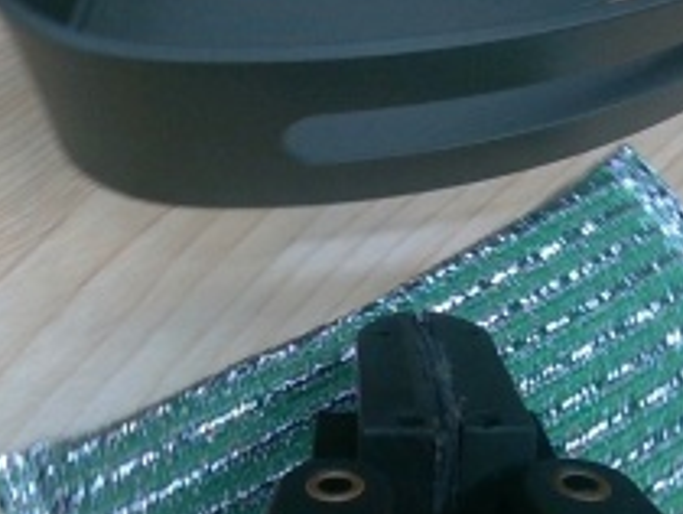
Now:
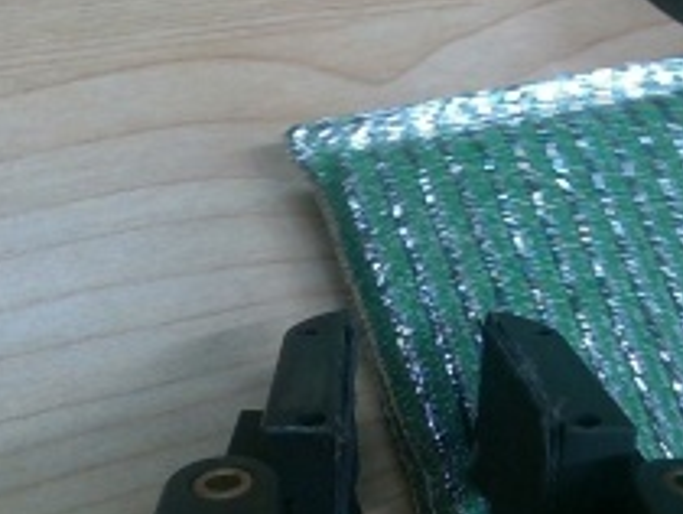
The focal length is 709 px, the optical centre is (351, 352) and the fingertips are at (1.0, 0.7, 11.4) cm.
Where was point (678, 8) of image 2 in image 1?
[150, 186]
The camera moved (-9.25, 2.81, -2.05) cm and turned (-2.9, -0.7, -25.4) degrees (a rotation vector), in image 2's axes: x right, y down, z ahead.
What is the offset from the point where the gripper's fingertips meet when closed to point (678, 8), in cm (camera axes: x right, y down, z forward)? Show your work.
Same point in image 1: (150, 186)
Lens distortion: small
Without the rotation = (150, 186) rotated by (2.9, 0.7, 25.4) degrees = (256, 80)
Disparity in x = 256 - 678 = -422 px
Pixels from centre = 256 - 351 = -95 px
Depth = (focal length * move right - pixels from centre * move ahead) / disparity = (709 * (-9.25) - (-95) * (-2.05)) / (-422) = (-6558.25 - 194.75) / (-422) = -6753 / (-422) = 16.0 cm
Right of the camera ~ 7.5 cm
Down from the camera ~ -7.9 cm
From the fingertips = (right, down, depth) - fingertips = (7.5, -7.9, 16.0) - (1.0, 0.7, 11.4) = (6.5, -8.6, 4.6) cm
Between the fingers? no
